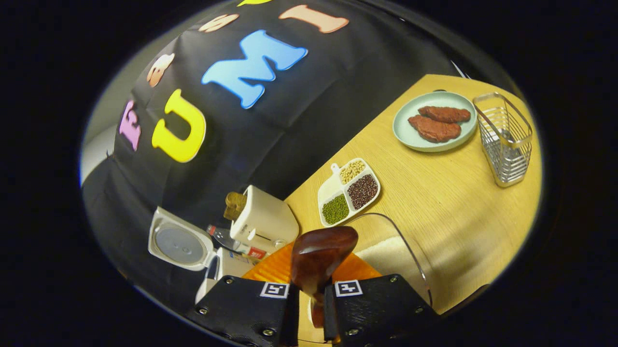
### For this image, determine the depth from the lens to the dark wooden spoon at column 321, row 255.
6.4 centimetres

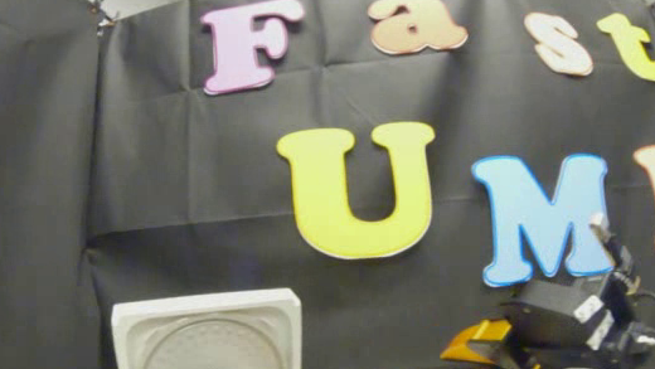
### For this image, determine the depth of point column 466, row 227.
87.2 centimetres

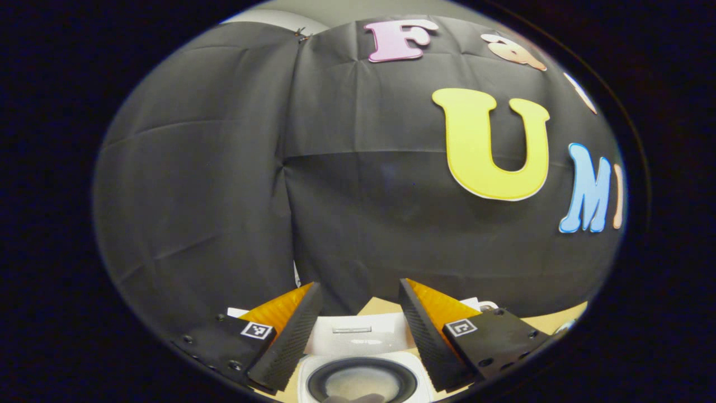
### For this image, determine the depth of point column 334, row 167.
53.0 centimetres

